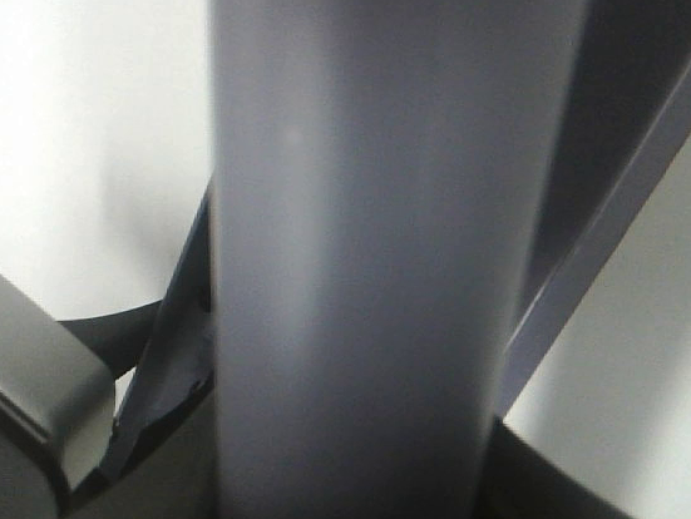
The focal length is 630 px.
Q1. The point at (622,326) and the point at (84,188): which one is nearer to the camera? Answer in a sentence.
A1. The point at (622,326) is closer.

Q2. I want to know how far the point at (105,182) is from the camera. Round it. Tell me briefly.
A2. Approximately 10 inches.

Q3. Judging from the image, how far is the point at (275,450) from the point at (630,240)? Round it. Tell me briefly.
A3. Around 5 inches.

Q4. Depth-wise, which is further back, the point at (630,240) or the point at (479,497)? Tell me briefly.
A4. The point at (630,240), by depth.

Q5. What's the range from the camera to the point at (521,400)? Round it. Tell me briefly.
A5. 7 inches, roughly.

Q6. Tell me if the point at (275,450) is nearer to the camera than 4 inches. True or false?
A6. True

